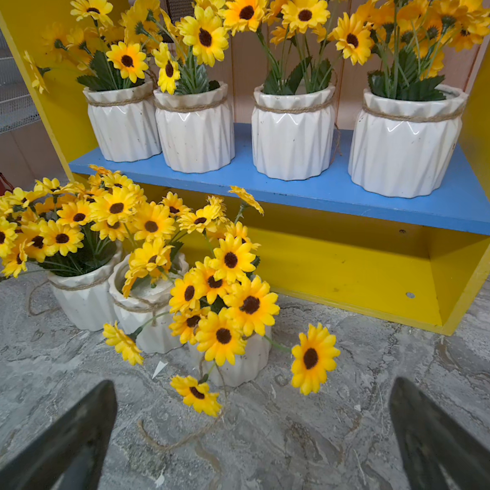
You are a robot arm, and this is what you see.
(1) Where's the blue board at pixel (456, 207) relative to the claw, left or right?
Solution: right
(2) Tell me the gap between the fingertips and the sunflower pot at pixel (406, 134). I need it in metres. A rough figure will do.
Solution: 0.24
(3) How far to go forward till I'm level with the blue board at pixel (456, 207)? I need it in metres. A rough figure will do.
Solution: 0.18
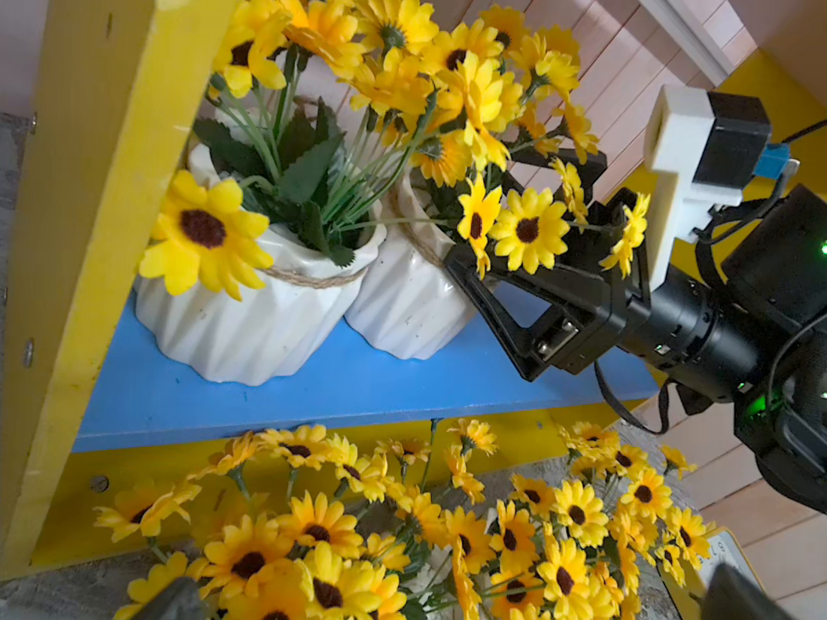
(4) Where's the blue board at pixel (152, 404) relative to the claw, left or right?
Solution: left
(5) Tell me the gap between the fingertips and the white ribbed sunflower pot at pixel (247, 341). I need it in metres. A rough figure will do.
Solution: 0.15
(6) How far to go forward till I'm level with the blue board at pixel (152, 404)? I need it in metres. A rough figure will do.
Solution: 0.10
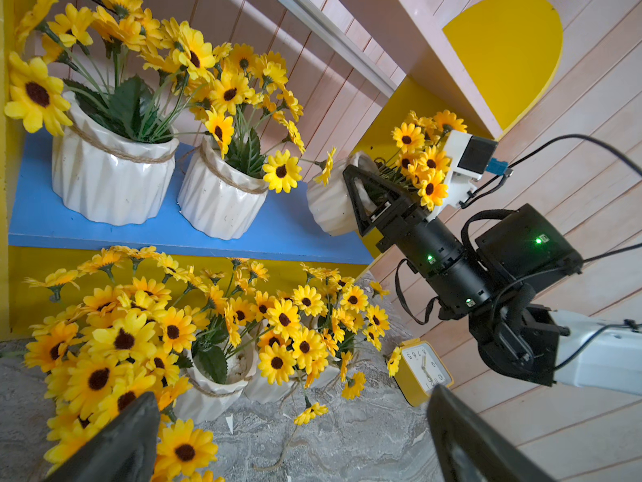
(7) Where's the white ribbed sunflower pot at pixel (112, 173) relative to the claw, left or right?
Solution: left
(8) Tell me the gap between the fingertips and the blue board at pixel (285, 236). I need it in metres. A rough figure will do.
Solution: 0.30
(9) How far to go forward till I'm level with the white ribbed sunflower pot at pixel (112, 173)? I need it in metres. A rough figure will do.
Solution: 0.15
